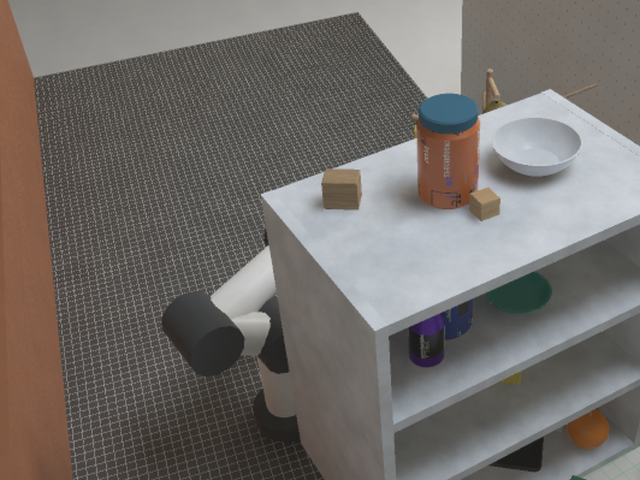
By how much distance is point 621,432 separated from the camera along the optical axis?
1.294 meters

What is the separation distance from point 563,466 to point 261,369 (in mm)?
464

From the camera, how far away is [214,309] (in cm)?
118.5

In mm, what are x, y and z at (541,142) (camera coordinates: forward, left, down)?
(1075, -273, -120)

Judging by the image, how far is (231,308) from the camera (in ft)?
3.969

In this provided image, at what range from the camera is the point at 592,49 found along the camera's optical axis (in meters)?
1.975

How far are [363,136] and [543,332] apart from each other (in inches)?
41.38

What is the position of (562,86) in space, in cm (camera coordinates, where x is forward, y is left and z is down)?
(215.3, -59.8, -38.0)

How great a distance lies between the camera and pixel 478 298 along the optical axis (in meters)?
1.104

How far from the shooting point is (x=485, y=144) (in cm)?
109.8

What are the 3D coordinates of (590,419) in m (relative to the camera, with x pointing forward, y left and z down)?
(1.250, -0.391, 0.260)

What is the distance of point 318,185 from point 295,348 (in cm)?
24.0

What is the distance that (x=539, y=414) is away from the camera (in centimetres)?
114.3

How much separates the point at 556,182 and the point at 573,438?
439 millimetres

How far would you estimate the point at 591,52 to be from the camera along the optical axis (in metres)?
1.982

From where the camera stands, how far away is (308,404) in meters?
1.218
